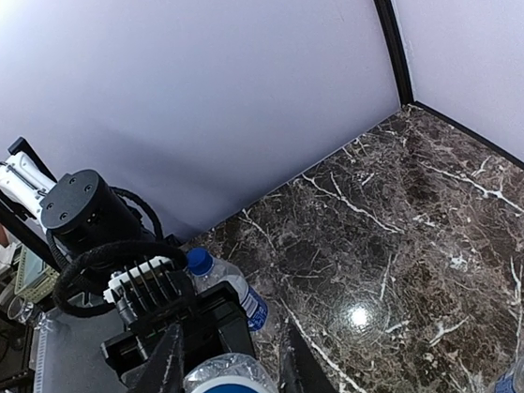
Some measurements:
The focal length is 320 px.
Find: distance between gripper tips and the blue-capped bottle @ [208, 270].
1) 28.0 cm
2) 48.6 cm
1) 28.0 cm
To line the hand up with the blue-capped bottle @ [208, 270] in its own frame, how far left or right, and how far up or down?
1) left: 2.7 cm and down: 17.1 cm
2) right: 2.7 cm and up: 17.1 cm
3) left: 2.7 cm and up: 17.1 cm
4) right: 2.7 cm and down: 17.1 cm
1) left: 2.7 cm and down: 17.1 cm
